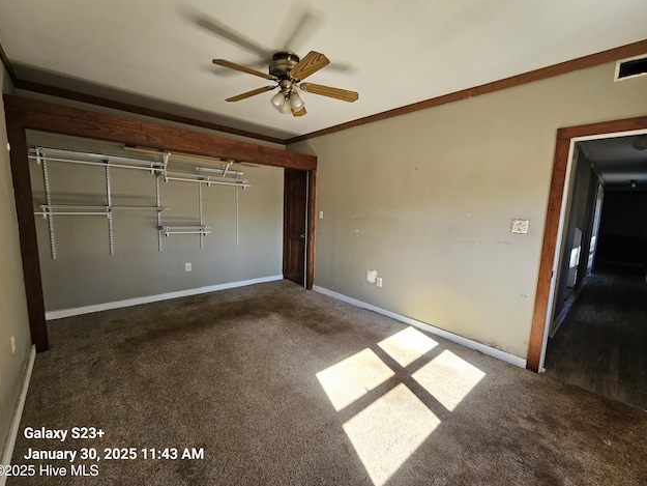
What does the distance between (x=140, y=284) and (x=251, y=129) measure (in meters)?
2.82

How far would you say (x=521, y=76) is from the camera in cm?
241

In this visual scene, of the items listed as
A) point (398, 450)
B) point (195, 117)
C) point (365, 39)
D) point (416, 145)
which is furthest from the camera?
point (195, 117)

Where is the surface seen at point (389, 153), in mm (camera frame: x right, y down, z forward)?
(834, -1117, 3494)

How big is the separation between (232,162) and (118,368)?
285 centimetres

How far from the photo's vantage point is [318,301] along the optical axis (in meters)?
4.24

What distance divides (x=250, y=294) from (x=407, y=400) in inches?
119

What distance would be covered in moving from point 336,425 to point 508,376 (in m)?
1.63

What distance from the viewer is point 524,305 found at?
2539 mm

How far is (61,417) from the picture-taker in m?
1.80

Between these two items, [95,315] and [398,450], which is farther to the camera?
[95,315]

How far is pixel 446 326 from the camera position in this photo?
3.08 meters

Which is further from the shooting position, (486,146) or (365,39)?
(486,146)

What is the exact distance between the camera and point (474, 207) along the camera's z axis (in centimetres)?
281

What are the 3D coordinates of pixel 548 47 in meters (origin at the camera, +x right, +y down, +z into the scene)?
(1.62, -1.41, 2.00)

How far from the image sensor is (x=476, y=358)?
270 cm

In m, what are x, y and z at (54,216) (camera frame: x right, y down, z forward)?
(-3.08, -0.30, 3.18)

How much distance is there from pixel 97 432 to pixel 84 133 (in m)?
2.50

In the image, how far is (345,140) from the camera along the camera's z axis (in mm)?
4037

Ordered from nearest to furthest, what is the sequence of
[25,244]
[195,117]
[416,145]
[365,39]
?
[365,39], [25,244], [416,145], [195,117]

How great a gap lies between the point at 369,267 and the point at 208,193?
2727mm

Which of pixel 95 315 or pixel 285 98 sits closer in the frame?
pixel 285 98

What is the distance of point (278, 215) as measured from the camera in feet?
17.3
